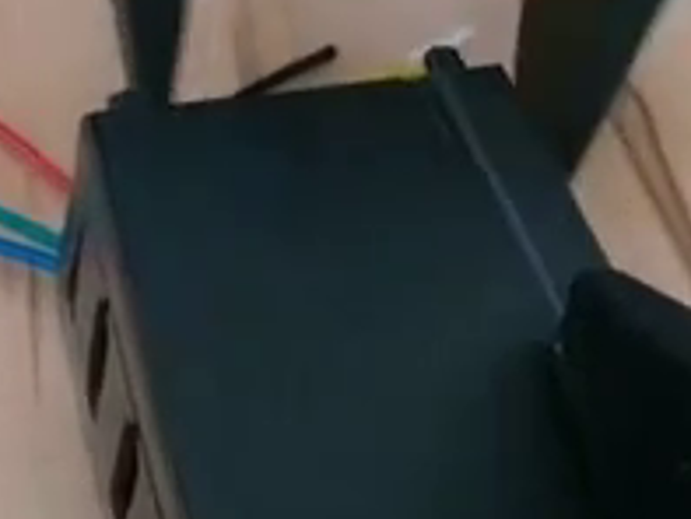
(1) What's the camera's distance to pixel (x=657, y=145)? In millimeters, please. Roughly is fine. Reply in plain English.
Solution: Close to 169 mm.
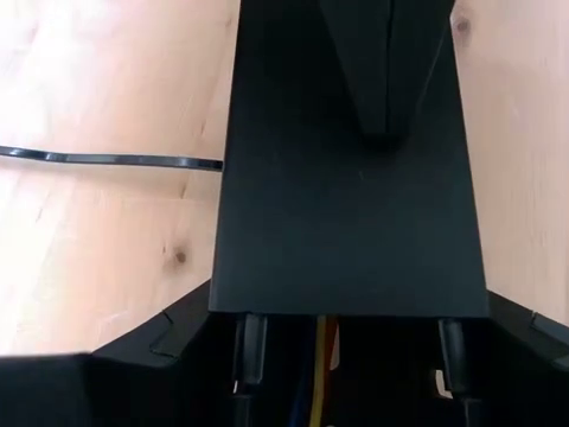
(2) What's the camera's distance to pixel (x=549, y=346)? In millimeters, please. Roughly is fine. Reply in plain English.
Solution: Close to 60 mm.
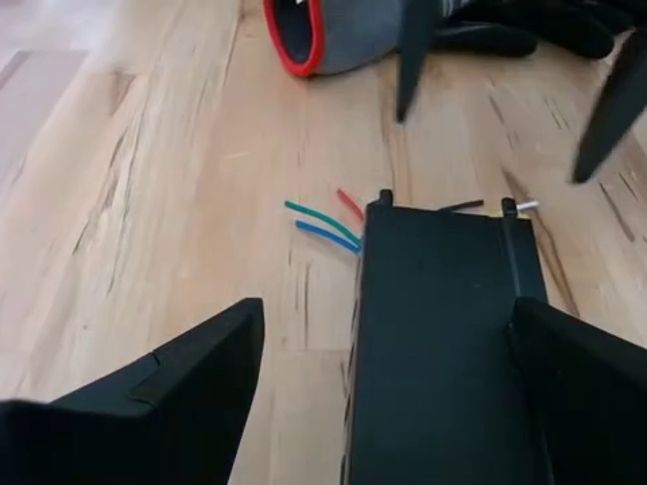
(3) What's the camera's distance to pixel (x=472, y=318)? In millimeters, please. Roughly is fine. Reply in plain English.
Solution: Close to 113 mm.
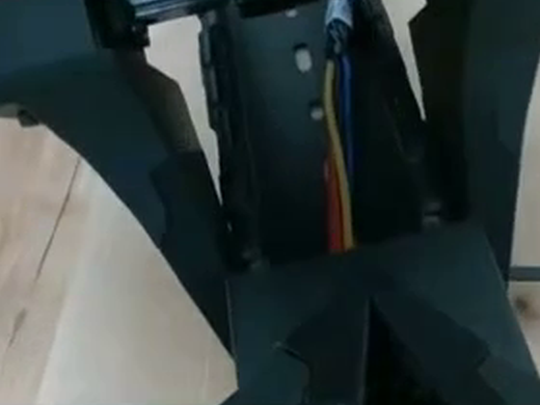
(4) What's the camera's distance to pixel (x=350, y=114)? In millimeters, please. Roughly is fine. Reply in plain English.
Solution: Close to 134 mm.
